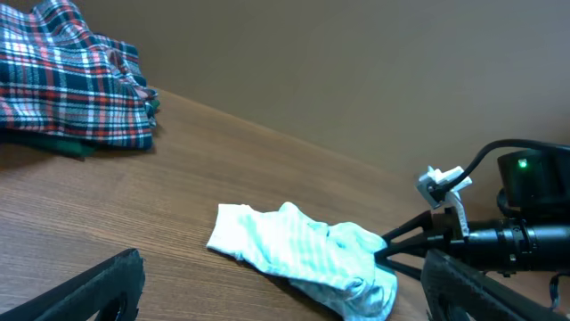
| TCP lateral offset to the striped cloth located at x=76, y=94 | 23 centimeters to the left |
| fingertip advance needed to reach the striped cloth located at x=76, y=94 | 24 centimeters |
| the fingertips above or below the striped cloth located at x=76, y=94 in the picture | below |
